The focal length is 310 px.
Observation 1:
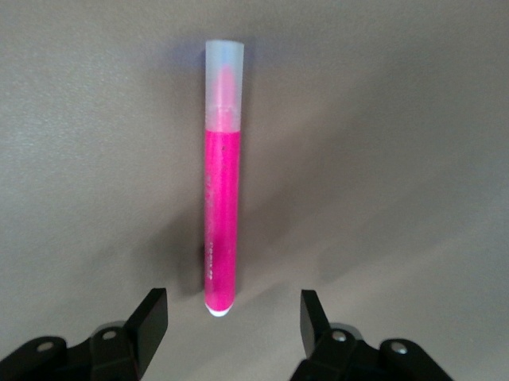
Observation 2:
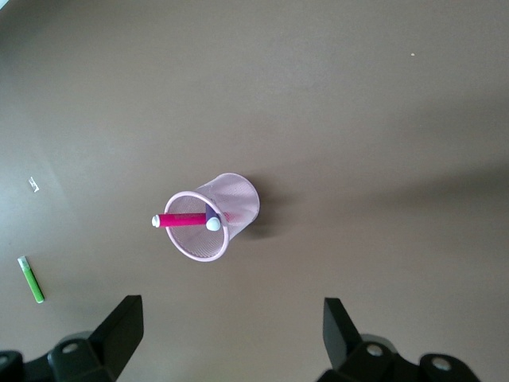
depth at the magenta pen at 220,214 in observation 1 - 13.9 cm
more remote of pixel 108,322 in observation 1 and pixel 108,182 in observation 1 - pixel 108,322 in observation 1
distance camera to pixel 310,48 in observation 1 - 13.2 cm
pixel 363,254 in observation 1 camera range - 17.1 cm
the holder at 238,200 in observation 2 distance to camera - 39.3 cm
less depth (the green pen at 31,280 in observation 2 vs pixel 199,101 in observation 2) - pixel 199,101 in observation 2
